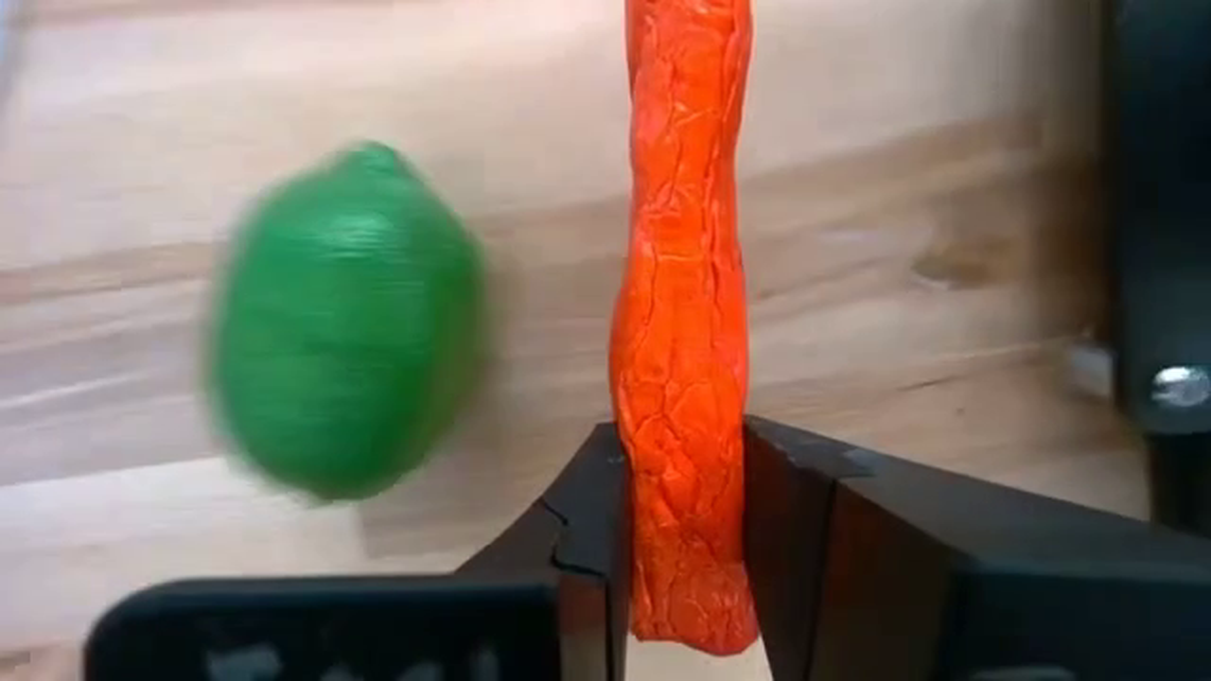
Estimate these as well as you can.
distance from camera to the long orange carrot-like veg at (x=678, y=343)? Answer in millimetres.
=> about 91 millimetres
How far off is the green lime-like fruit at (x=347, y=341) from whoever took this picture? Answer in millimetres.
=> about 104 millimetres
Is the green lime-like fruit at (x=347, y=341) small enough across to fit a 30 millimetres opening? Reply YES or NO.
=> NO
